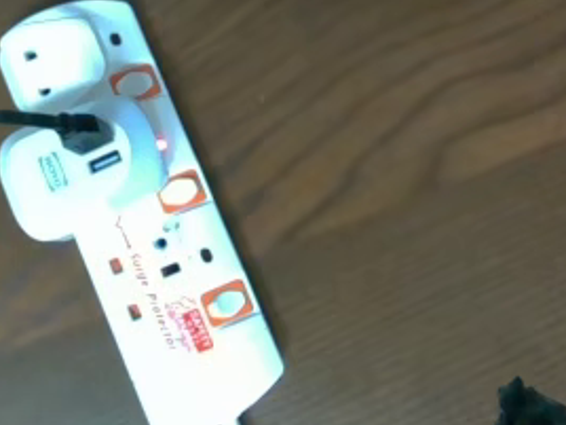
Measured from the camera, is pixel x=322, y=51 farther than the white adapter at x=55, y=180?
yes
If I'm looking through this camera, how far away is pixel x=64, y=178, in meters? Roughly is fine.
0.28 m
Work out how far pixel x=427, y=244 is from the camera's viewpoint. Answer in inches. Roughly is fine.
13 in
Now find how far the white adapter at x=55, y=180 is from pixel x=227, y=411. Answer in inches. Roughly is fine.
5 in
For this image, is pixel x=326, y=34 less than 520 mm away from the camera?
yes
